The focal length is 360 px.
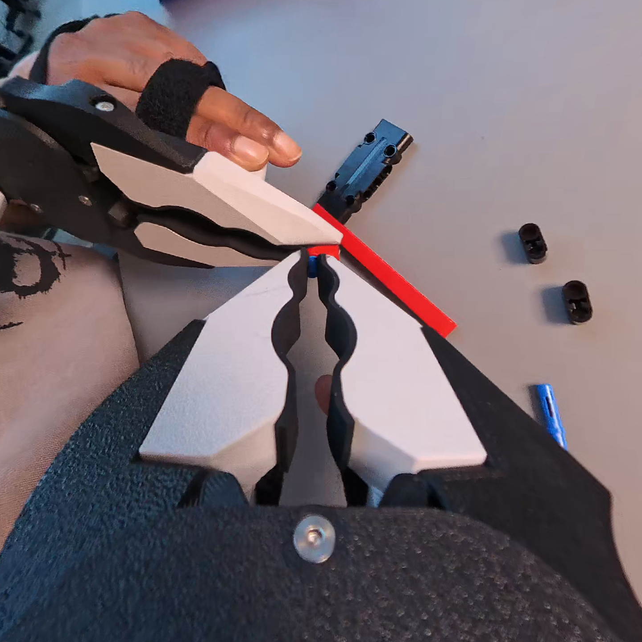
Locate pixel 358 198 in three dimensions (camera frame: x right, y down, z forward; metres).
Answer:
(0.020, -0.067, 0.186)

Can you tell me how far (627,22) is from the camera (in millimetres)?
135

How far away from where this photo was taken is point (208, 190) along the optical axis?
132 mm

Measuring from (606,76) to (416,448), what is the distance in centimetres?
17.2

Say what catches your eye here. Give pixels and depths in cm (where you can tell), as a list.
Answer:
- small blue pin (312, 269)
- grey bench (491, 136): 15.9 cm

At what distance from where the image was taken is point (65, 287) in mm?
267

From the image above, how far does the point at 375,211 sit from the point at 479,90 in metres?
0.075

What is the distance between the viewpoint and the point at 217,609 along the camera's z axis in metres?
0.047

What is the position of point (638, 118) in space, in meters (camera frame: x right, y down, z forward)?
(0.121, -0.078, 0.131)

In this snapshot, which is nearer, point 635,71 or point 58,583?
point 58,583

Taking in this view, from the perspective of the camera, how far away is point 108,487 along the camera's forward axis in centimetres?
6.2

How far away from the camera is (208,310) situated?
0.245 m

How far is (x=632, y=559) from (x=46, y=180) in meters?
0.257

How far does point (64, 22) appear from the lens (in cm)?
267.2

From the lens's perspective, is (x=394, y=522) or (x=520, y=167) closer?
(x=394, y=522)

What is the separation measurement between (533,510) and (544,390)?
0.088m

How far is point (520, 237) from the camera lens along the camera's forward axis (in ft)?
0.469
